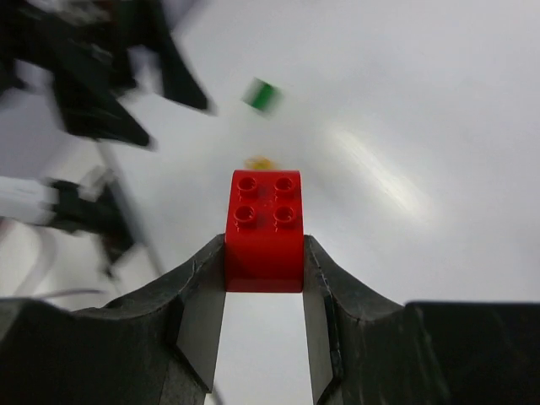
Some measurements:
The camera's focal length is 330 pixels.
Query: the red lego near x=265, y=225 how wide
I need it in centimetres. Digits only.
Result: 3.1
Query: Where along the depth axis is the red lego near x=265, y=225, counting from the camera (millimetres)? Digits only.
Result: 139
